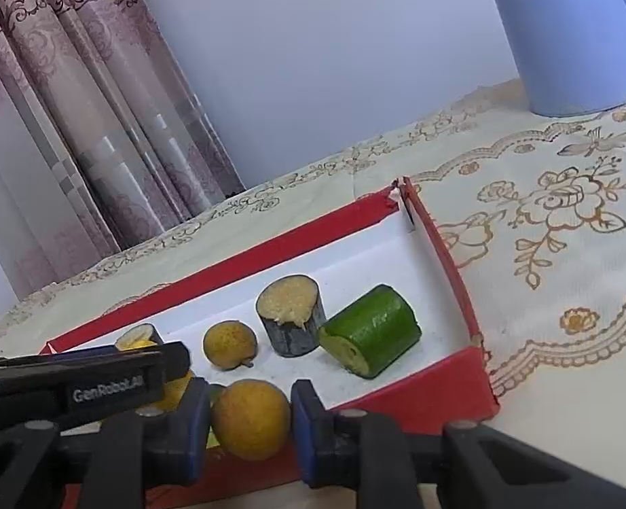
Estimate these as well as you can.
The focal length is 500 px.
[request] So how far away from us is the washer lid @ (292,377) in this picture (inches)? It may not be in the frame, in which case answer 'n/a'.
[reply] n/a
